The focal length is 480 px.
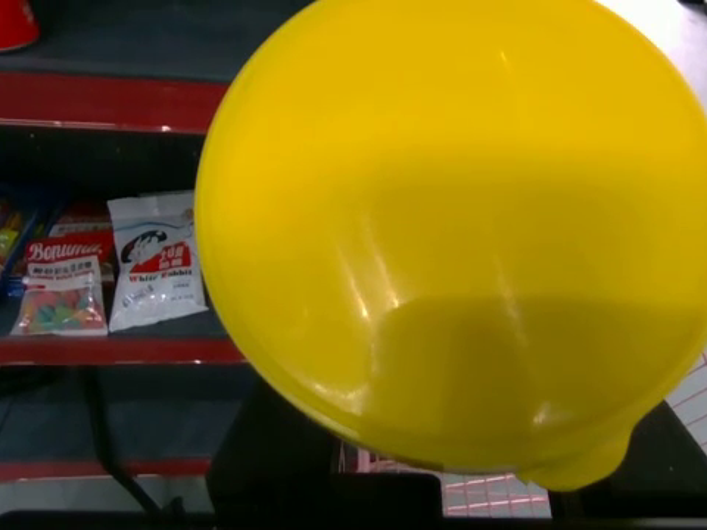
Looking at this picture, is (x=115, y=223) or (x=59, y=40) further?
(x=115, y=223)

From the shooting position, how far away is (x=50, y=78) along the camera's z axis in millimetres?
401

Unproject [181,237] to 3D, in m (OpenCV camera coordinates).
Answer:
(-0.265, -0.042, 0.778)

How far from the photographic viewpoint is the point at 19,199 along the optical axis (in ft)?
2.74

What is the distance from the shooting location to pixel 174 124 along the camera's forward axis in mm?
412

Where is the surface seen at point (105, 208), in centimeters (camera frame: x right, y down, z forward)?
(-42.5, -9.7, 87.2)

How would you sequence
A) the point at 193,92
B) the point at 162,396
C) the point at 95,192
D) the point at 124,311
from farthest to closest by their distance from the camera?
1. the point at 162,396
2. the point at 95,192
3. the point at 124,311
4. the point at 193,92

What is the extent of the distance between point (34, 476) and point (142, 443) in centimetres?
21.1

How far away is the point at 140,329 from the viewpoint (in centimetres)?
73.2

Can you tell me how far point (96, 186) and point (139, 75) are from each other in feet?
1.84

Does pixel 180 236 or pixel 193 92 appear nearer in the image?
pixel 193 92

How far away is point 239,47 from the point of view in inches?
17.29

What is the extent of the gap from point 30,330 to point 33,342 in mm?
17

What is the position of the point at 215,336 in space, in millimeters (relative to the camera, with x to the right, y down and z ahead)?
(-201, 106, 729)

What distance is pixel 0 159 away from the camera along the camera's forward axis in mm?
847

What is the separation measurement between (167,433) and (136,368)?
17.0 cm

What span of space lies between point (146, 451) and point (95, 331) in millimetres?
419

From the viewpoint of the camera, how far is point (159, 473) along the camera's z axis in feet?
3.35

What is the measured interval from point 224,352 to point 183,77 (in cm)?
44.0

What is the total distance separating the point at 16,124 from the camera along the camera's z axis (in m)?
0.41

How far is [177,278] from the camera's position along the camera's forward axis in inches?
29.54

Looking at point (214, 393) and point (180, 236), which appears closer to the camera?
point (180, 236)

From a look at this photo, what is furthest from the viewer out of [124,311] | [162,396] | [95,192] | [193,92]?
[162,396]
